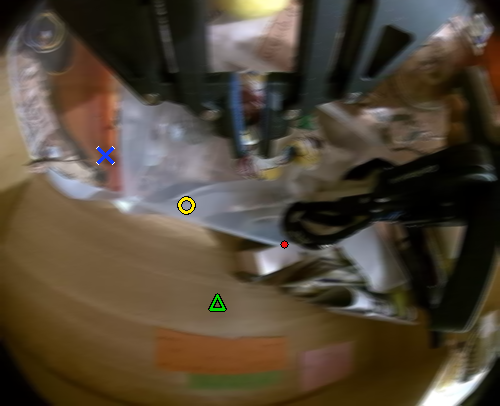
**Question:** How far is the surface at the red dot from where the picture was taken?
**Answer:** 24.2 cm

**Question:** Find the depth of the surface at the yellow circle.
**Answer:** 20.6 cm

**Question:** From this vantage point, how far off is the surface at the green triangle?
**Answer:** 25.3 cm

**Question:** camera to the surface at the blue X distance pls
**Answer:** 21.9 cm

